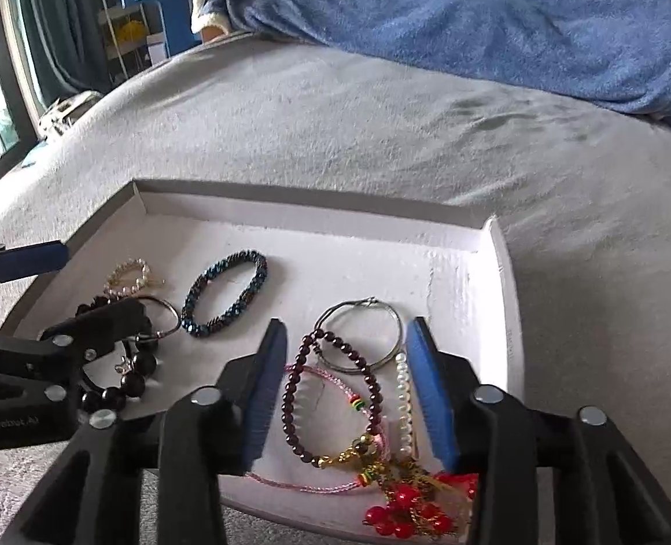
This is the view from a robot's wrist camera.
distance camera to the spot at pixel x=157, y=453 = 6.6 cm
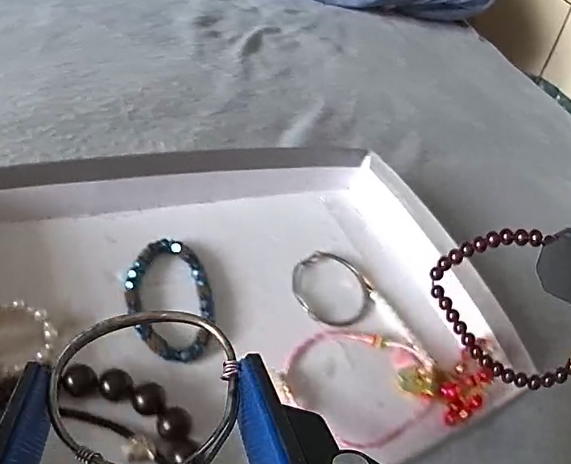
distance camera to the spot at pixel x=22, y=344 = 18.7 cm
